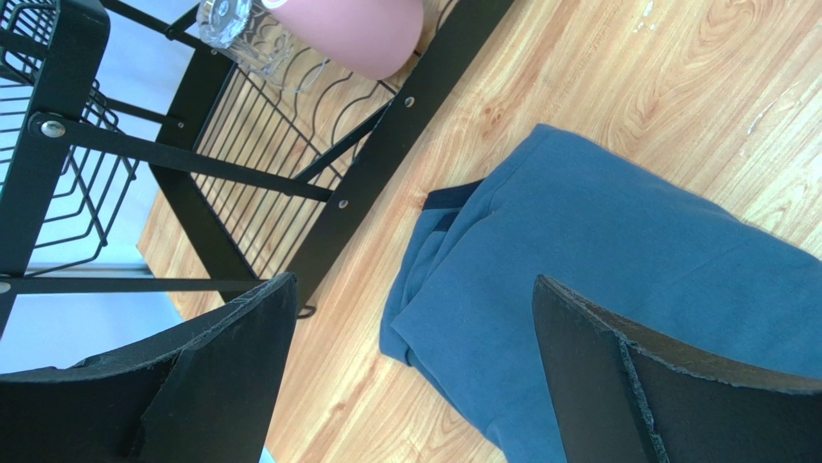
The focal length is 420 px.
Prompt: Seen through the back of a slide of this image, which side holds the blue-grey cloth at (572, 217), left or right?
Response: Left

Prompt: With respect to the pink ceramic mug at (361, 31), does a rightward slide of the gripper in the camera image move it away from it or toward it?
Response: Away from it

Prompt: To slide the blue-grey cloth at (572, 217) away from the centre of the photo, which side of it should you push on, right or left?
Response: Left

